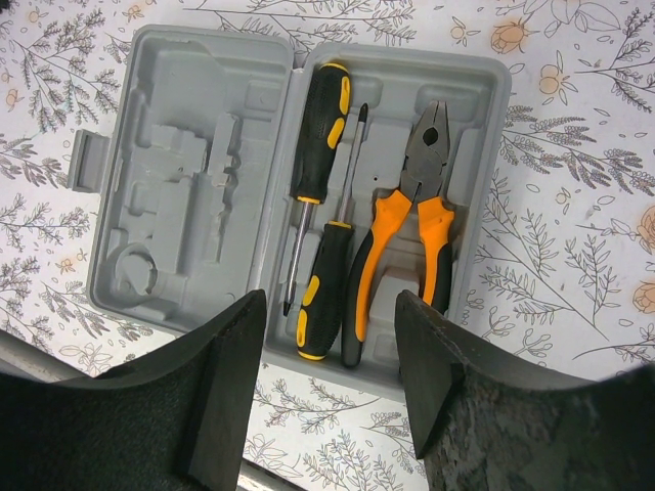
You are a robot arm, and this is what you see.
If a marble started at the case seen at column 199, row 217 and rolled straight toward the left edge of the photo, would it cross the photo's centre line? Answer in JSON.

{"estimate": "no"}

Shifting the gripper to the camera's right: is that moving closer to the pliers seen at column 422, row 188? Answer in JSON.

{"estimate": "yes"}

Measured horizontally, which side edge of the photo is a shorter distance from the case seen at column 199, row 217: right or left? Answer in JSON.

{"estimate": "left"}

